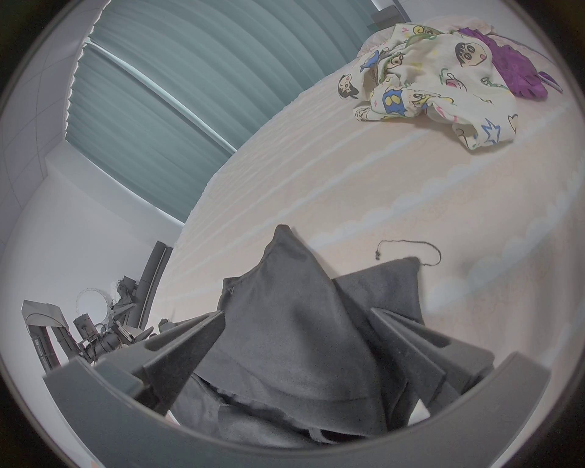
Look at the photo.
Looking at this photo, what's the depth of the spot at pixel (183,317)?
About 0.304 m from the camera.
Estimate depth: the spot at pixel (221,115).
I'd estimate 1.157 m.
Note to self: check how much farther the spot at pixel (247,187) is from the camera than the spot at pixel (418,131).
0.274 m.
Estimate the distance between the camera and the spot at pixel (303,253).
Roughly 0.150 m.
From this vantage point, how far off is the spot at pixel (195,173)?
I'd estimate 1.629 m.
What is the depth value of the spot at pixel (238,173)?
It's roughly 0.580 m from the lens.
